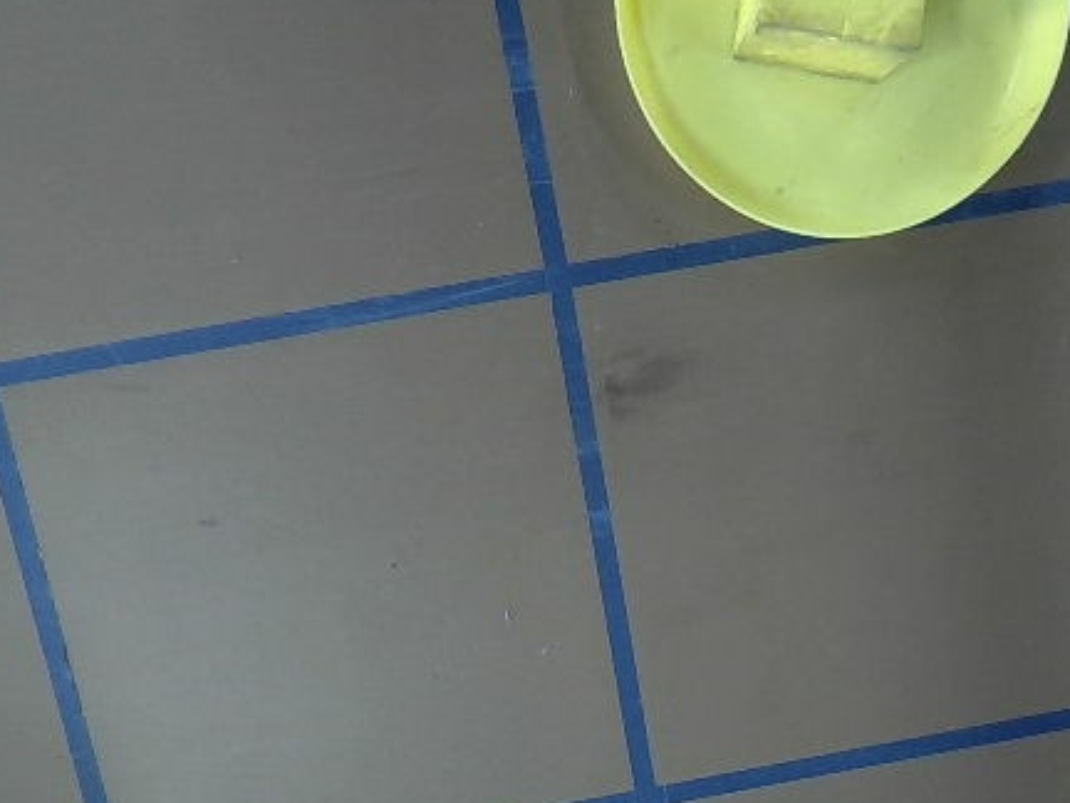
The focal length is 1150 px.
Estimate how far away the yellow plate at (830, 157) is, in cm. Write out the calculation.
Physical size ≈ 17.2 cm
Edges: (635, 91), (1051, 91)
Size in pixels = 1051 - 635 = 416 px
Distance = focal length × physical size / size in pixels = 1150 × 17.2 / 416 = 47.5 cm
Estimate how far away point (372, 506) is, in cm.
49.9
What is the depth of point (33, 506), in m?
0.49
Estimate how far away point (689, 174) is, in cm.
46.4
